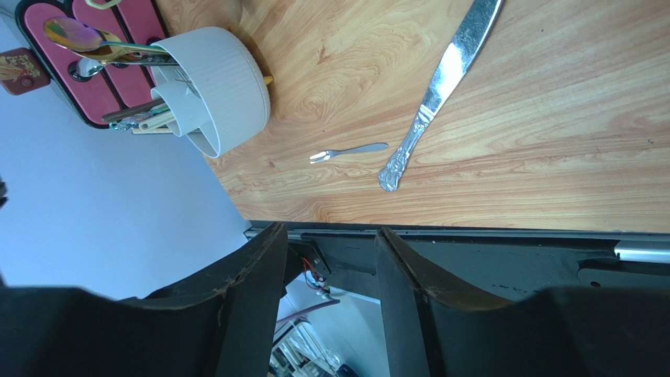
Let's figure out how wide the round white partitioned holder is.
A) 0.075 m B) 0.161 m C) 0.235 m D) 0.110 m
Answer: D) 0.110 m
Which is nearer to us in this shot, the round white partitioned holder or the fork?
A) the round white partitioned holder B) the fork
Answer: A) the round white partitioned holder
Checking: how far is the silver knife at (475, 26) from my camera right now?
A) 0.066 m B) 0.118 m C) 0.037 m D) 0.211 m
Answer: D) 0.211 m
